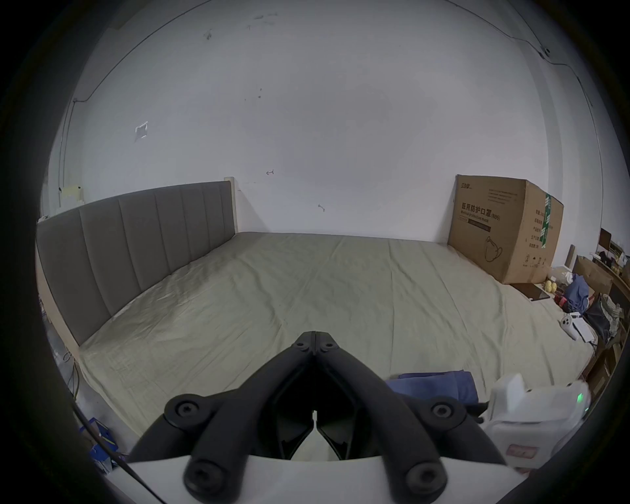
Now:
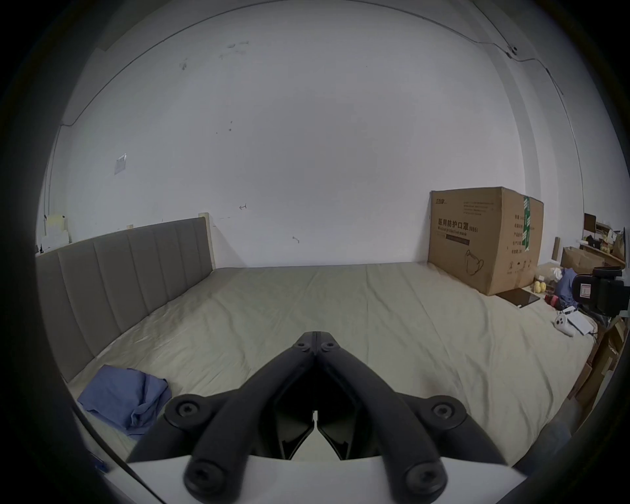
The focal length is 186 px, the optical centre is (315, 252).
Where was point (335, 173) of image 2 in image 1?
[365, 145]
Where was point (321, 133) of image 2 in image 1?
[353, 105]
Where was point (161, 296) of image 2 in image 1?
[184, 256]
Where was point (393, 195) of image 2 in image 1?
[421, 173]
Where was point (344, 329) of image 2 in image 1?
[370, 294]
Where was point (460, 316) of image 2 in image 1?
[477, 297]
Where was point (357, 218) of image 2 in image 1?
[383, 191]
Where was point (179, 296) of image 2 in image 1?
[202, 257]
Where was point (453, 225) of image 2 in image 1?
[476, 211]
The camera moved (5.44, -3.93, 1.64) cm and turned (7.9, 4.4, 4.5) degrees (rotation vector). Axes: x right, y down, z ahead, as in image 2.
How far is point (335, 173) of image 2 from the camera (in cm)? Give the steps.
In image 1: (365, 145)
Lens distortion: too large to triangulate
Depth by eye ≈ 106.2 cm
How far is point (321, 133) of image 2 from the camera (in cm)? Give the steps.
In image 1: (353, 105)
Lens distortion: too large to triangulate
Depth by eye ≈ 99.8 cm
